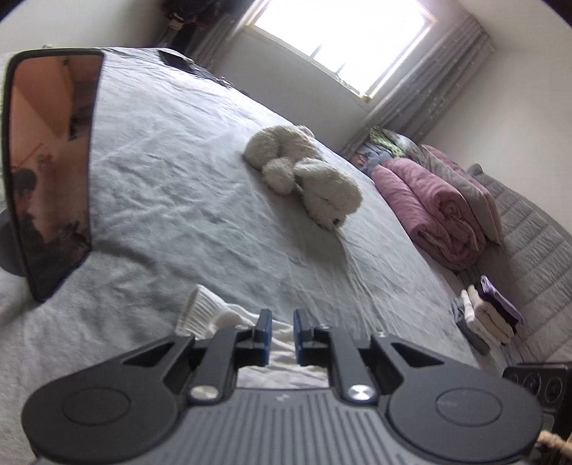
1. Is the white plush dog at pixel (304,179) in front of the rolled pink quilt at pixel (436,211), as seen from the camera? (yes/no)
yes
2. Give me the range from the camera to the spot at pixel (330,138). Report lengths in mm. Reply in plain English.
Looks like 2366 millimeters.
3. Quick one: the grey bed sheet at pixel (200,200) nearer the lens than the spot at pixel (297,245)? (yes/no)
yes
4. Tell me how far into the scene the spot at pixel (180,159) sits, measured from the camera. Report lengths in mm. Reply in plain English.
It's roughly 365 millimeters from the lens.
